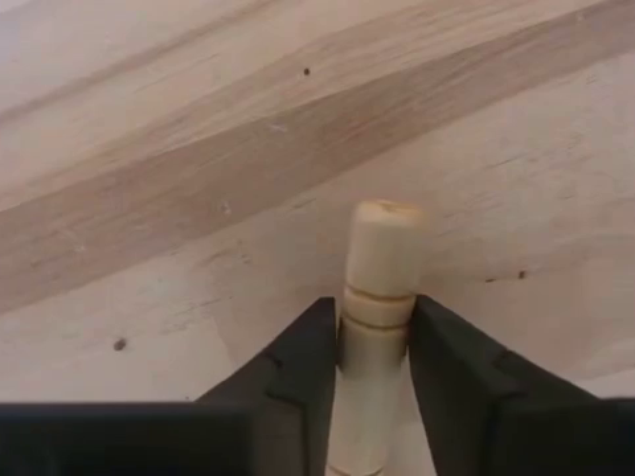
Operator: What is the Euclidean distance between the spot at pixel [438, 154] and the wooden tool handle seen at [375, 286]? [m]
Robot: The estimated distance from the wooden tool handle seen at [375, 286] to the spot at pixel [438, 154] is 0.037 meters.
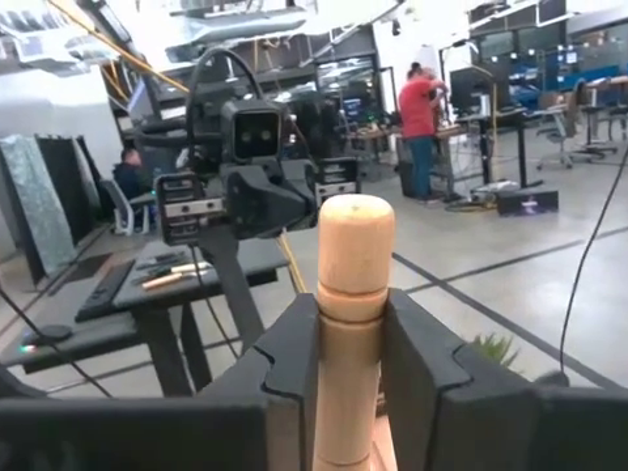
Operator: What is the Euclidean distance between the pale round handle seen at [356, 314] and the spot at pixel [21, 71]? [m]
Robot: The estimated distance from the spot at pixel [21, 71] to the pale round handle seen at [356, 314] is 6.587 meters.
